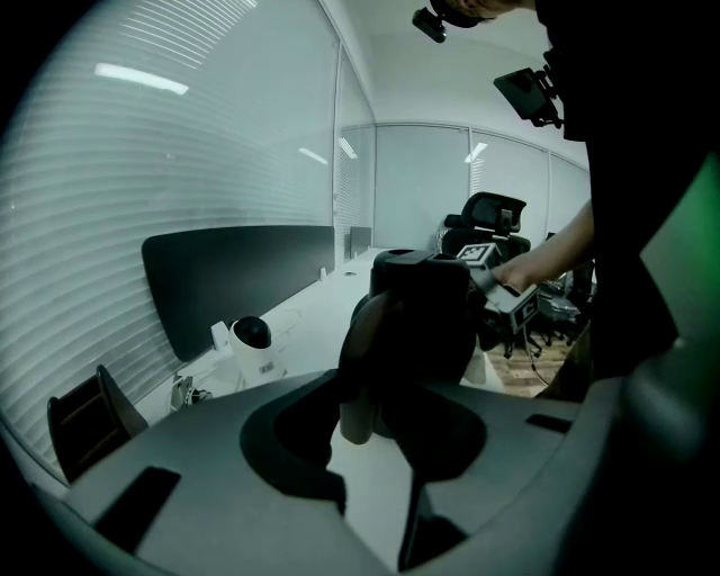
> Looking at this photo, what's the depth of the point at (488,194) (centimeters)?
That's 61.4 cm.
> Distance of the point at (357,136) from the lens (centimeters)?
Around 112.1 cm.
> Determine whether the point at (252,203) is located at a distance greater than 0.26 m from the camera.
yes
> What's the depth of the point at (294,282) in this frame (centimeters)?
Around 60.3 cm.
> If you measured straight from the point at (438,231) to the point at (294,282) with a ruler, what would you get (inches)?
My estimate is 76.0 in.
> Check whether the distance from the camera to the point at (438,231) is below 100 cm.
no
